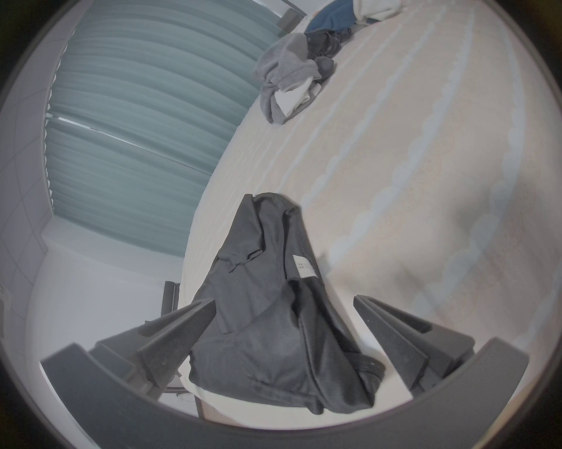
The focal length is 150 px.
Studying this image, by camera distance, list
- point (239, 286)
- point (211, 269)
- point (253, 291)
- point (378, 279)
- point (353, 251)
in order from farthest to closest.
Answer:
point (211, 269) → point (239, 286) → point (253, 291) → point (353, 251) → point (378, 279)

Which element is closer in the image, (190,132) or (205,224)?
(205,224)

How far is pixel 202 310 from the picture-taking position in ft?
0.244

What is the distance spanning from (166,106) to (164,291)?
7.537 feet

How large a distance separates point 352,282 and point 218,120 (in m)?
1.614

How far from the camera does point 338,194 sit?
0.152 metres

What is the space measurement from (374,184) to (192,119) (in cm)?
162.5

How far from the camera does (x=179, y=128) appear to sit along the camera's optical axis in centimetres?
111.5

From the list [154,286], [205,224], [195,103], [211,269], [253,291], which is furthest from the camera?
[154,286]

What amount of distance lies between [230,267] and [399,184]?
304 mm

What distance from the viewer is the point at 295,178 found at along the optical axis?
220 mm

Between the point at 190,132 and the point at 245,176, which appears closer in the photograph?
the point at 245,176

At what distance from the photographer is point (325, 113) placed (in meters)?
0.207

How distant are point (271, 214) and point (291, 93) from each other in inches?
9.98

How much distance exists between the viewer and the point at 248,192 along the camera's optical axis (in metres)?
0.354

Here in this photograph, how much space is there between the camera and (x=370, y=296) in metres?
0.096

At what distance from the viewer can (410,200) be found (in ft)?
0.299

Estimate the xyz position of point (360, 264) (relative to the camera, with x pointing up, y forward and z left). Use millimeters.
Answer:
(-32, 111, -64)

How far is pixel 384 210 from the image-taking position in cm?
10.7

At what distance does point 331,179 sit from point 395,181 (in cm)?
7.2

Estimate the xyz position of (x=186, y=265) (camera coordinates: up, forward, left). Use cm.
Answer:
(-27.5, 89.5, 63.0)

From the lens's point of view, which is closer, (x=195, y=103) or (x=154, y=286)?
(x=195, y=103)

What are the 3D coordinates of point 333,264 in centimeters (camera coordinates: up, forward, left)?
(-3.7, 13.2, -4.8)
